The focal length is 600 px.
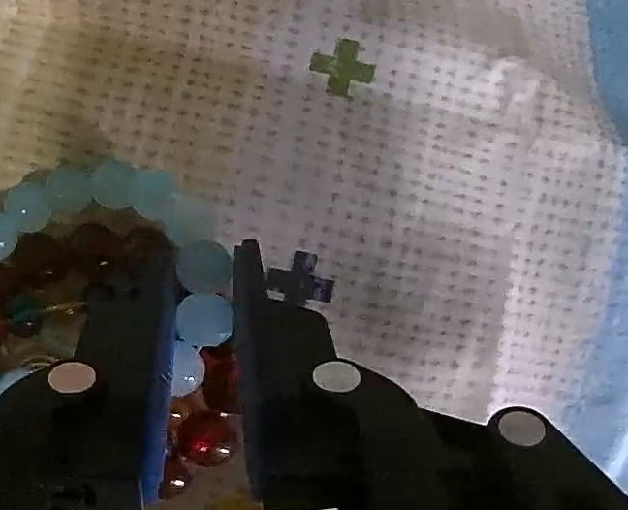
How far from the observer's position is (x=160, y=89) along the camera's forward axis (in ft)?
0.458

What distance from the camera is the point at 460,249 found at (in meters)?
0.147

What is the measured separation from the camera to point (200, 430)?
128 mm

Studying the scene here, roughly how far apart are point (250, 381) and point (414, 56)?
3.90 inches

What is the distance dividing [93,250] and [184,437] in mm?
47

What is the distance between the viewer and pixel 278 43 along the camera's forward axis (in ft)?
0.475

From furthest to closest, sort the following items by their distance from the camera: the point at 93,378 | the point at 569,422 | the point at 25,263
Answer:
1. the point at 569,422
2. the point at 25,263
3. the point at 93,378

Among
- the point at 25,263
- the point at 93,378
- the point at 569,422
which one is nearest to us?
the point at 93,378

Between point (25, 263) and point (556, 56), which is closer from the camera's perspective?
point (25, 263)

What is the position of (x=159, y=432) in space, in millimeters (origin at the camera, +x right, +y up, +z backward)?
(-20, -25, -78)

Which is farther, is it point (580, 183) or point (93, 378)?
point (580, 183)

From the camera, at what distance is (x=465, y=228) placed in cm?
14.9

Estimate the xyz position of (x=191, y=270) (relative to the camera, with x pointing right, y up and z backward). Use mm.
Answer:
(-26, -3, -126)

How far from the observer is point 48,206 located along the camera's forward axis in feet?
0.415

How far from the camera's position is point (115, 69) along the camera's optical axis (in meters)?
0.138

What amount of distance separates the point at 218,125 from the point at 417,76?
53mm

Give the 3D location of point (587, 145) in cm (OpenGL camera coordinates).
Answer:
(7.7, 2.6, -15.2)

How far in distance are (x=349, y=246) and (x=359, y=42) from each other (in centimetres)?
5.3

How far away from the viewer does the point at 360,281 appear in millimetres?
143

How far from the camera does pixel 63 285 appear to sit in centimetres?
12.7

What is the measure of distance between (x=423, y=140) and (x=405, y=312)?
44 mm

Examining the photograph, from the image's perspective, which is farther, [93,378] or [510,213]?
[510,213]
